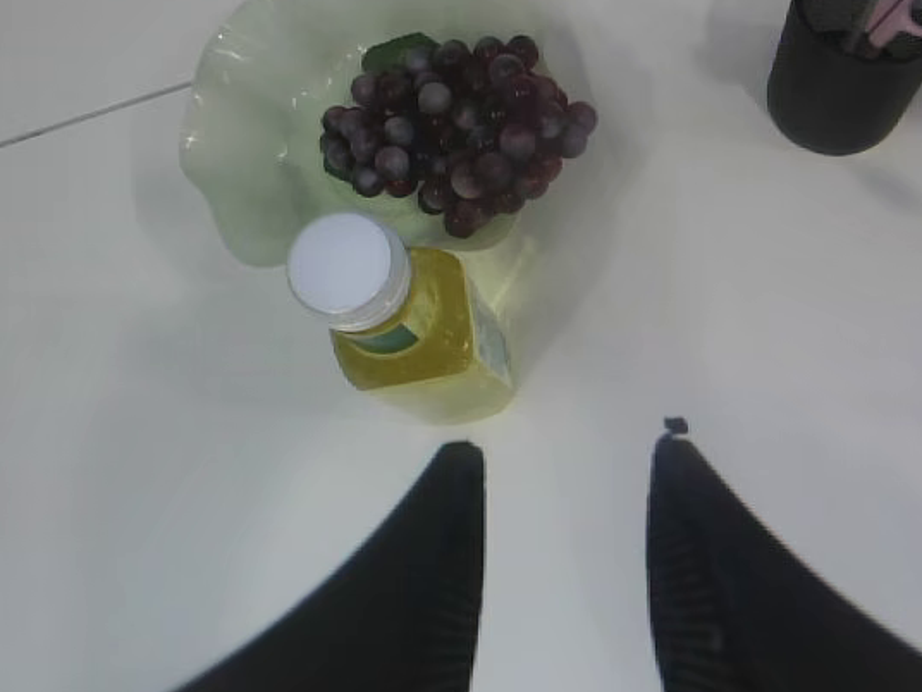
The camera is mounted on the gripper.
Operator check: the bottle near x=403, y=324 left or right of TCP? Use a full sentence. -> In the photo, the bottle near x=403, y=324 is found to the left of the gripper.
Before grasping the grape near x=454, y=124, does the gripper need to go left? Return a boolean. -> true
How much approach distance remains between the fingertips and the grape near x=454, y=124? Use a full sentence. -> The approach depth from the fingertips to the grape near x=454, y=124 is about 0.361 meters.
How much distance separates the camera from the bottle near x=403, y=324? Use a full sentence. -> Relative to the camera, the bottle near x=403, y=324 sits at a depth of 0.324 meters.
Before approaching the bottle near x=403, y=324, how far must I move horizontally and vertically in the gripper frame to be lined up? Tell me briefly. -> You'd move 0.060 meters to the left and 0.057 meters down.
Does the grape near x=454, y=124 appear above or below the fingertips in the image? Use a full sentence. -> In the image, the grape near x=454, y=124 is above the fingertips.
